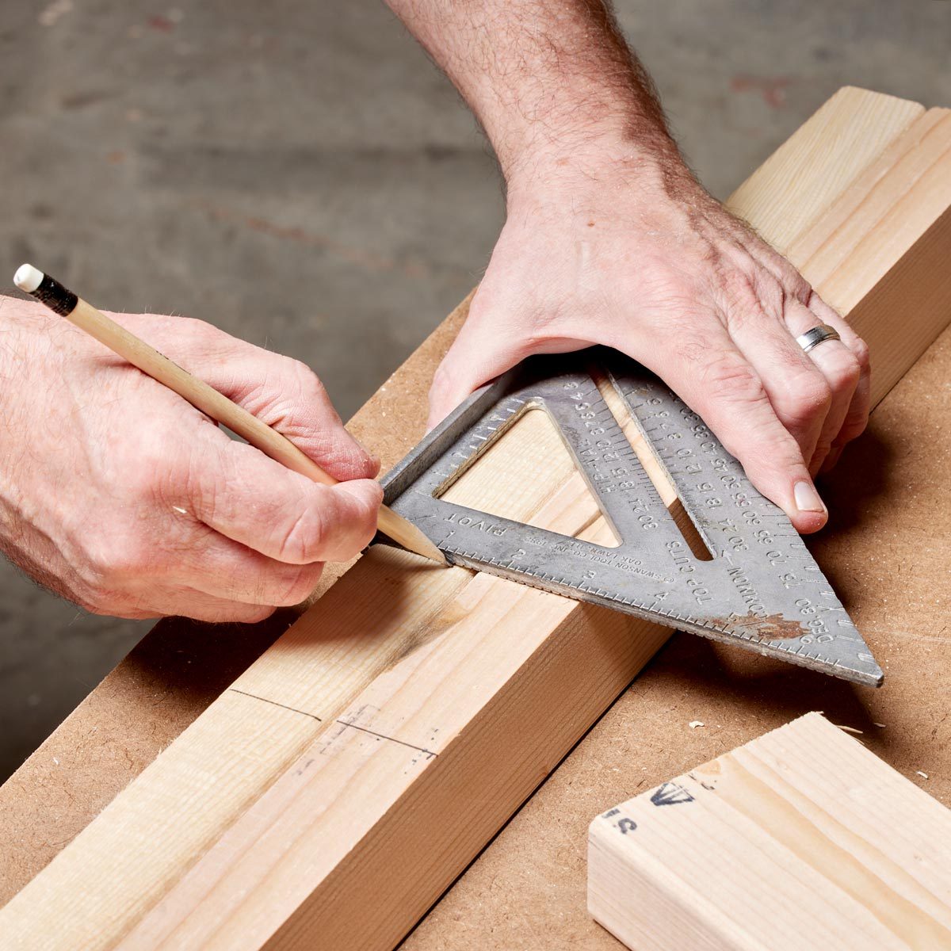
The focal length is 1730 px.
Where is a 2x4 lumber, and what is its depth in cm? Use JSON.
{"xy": [819, 162], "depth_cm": 77.2}
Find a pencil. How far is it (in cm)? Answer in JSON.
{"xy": [204, 398], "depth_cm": 55.8}
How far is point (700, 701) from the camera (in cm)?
60.4
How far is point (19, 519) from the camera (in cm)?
59.2
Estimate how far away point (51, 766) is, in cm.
61.4
